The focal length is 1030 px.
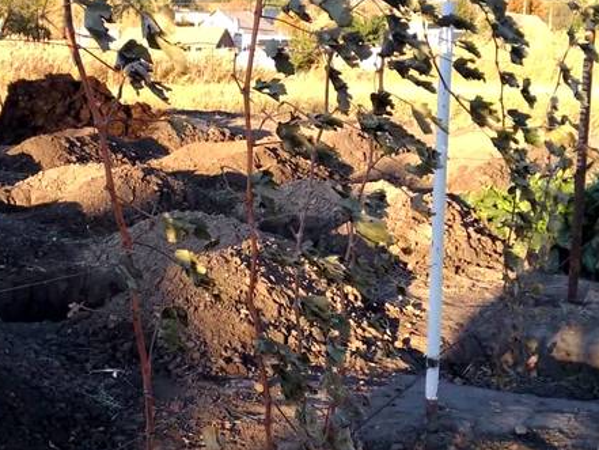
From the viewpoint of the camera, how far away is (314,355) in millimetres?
5307

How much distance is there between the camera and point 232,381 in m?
5.10

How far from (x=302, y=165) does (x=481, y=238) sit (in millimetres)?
4143

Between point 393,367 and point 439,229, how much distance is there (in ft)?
5.02

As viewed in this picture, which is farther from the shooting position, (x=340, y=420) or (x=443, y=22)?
(x=340, y=420)

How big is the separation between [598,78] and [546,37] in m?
17.8

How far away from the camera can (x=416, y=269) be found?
25.3 feet

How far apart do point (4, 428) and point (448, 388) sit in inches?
86.1

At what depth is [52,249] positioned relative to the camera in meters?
7.16

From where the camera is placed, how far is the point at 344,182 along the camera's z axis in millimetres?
2222

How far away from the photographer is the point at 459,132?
14.7m

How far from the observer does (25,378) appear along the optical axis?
176 inches

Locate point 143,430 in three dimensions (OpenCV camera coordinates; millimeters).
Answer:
(-669, 880, 4371)

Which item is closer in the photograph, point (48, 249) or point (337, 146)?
point (48, 249)

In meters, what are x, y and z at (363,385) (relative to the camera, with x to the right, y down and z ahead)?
(0.32, 0.80, 5.15)

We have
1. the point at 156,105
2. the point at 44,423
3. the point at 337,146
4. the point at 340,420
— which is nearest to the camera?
the point at 340,420

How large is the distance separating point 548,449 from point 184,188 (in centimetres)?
589

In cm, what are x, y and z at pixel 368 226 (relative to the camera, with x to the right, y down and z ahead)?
(13, 0, 188)

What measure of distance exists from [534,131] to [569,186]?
22.5 ft

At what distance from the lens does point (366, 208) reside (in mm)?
2250

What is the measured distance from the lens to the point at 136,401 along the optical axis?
15.5ft

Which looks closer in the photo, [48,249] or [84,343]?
[84,343]

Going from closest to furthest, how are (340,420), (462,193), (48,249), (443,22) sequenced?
(443,22) < (340,420) < (48,249) < (462,193)
